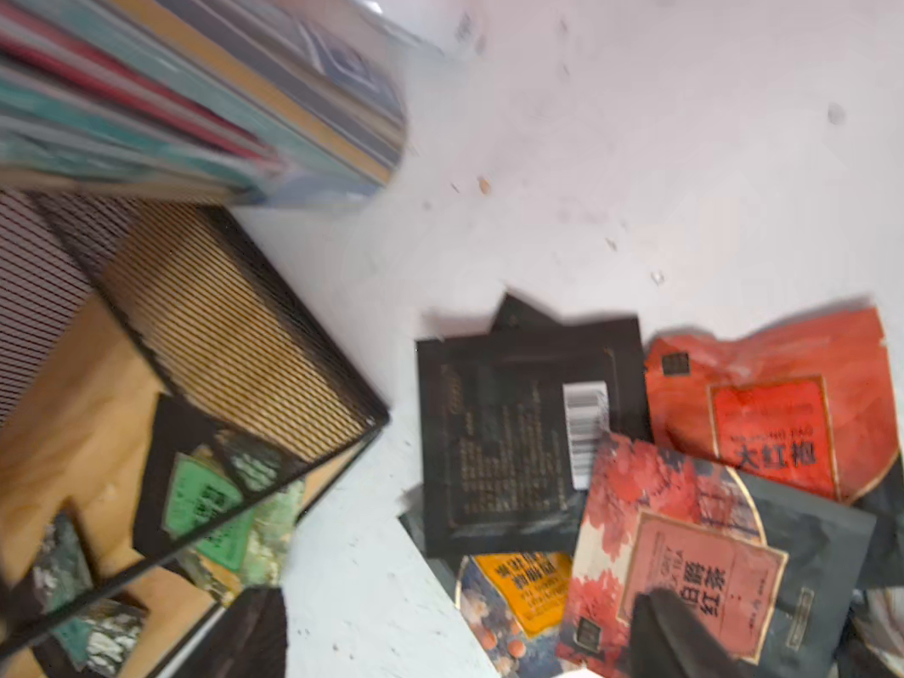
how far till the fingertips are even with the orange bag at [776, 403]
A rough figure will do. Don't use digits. One hundred four millimetres.
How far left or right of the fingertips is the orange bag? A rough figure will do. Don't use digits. Right: one hundred five millimetres.
